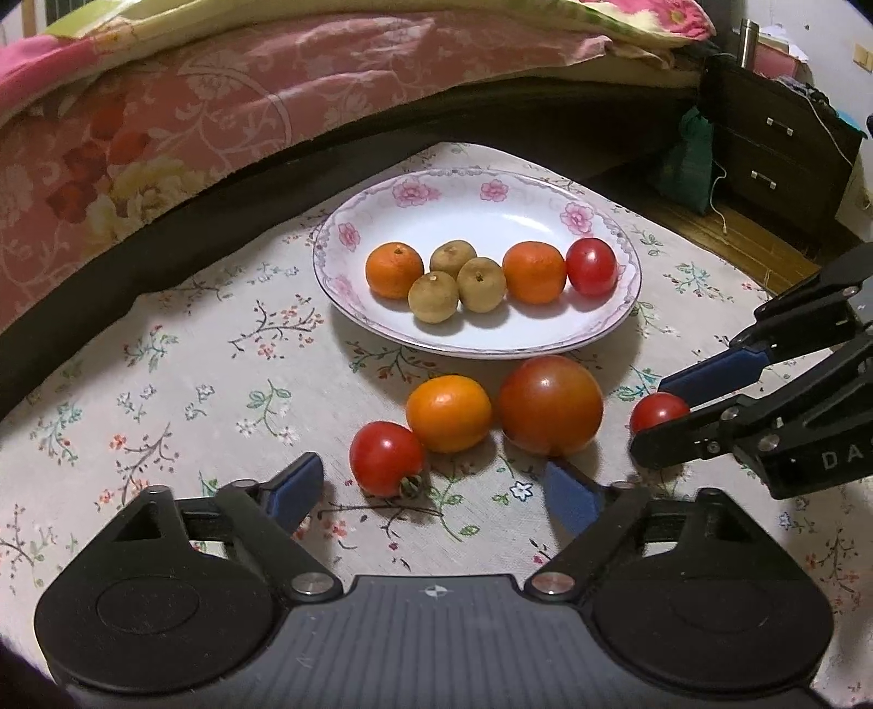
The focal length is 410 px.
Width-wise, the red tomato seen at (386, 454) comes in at 2.8 cm.
